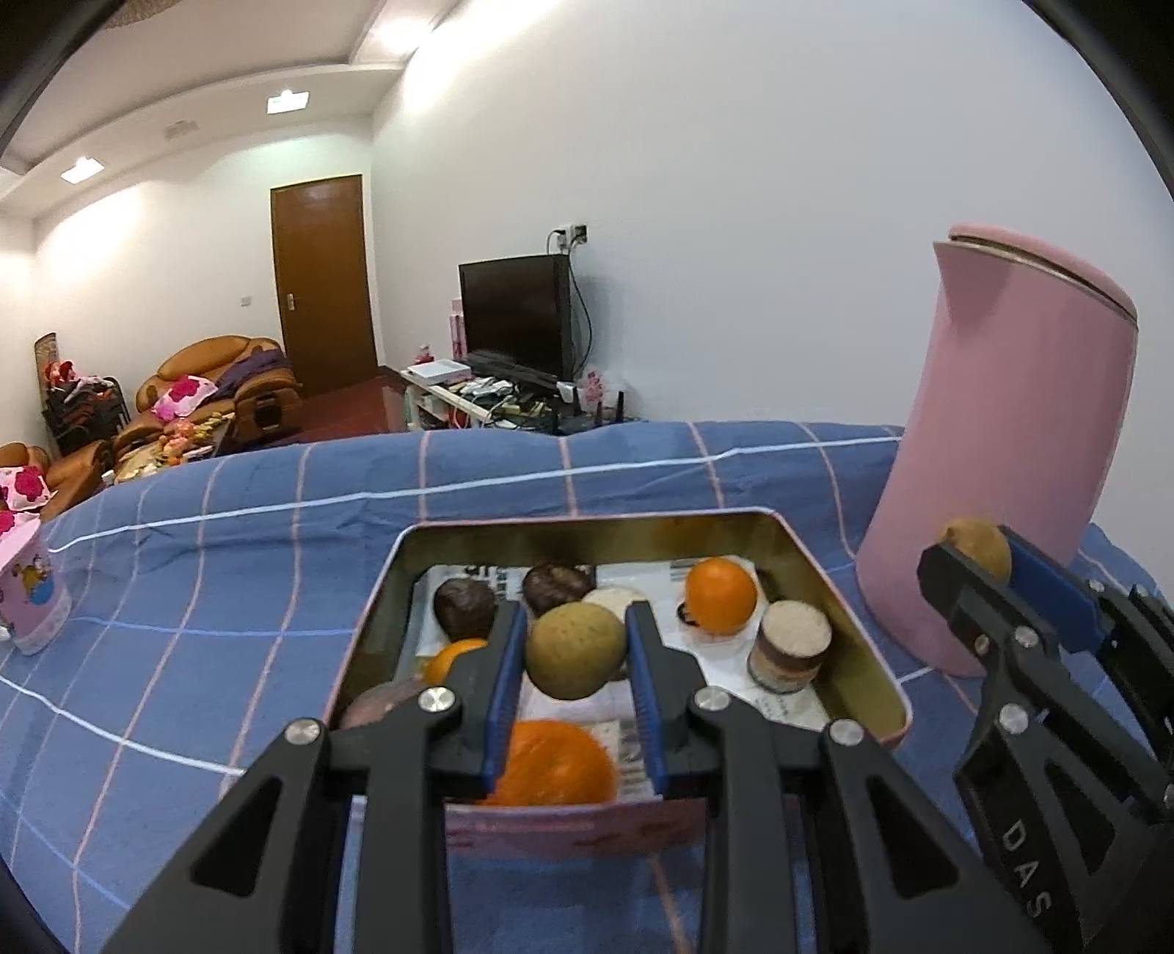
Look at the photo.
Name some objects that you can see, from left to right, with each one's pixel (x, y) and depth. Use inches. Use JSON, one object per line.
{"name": "brown leather sofa", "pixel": [268, 404], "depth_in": 99.9}
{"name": "brown wooden door", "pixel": [319, 242], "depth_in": 121.7}
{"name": "dark brown round fruit", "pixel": [464, 607], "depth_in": 7.3}
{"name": "black television", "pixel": [517, 310], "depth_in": 61.8}
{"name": "dark brown round fruit", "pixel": [546, 587], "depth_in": 8.0}
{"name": "orange fruit", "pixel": [549, 762], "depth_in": 4.7}
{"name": "white round object", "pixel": [616, 599], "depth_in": 7.5}
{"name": "orange fruit", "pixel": [720, 596], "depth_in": 7.8}
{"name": "small cylindrical jar", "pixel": [790, 647], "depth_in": 6.4}
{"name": "rectangular metal tray", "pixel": [854, 682], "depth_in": 5.7}

